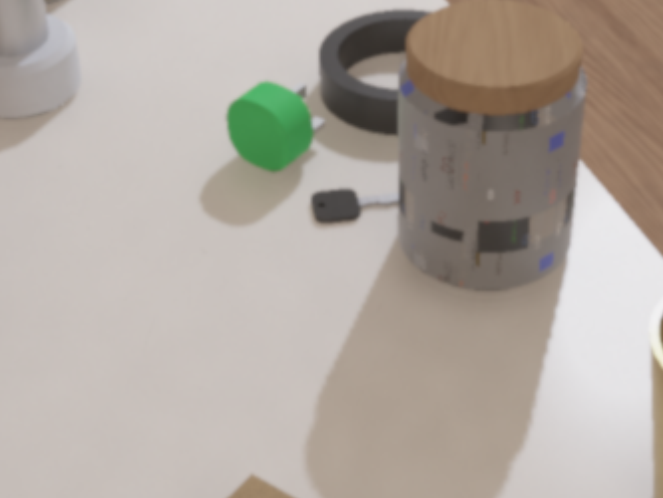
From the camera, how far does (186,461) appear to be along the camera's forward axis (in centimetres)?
62.1

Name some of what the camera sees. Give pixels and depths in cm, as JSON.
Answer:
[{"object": "jar", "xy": [488, 144], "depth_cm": 63.8}]

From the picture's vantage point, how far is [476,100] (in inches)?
24.77

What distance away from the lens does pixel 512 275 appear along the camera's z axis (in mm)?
688

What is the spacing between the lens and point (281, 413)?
0.641 metres

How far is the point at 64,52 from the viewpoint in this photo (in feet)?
2.684
